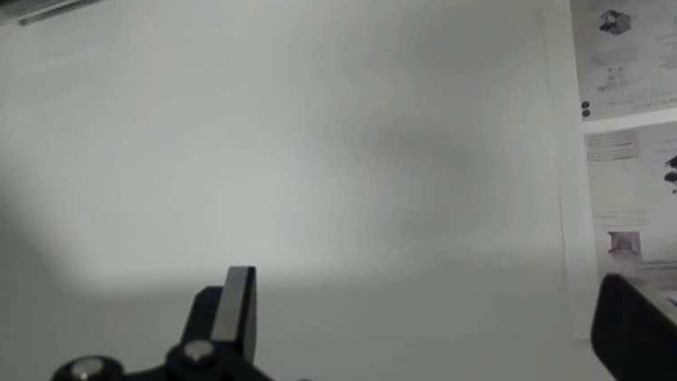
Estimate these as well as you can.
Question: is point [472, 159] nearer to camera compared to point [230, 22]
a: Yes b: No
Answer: a

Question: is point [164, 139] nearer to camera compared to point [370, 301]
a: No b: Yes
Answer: a

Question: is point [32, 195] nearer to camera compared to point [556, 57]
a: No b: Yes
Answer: a

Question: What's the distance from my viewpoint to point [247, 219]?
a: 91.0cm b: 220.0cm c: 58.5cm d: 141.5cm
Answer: c

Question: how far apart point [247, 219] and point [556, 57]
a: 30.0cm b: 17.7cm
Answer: a

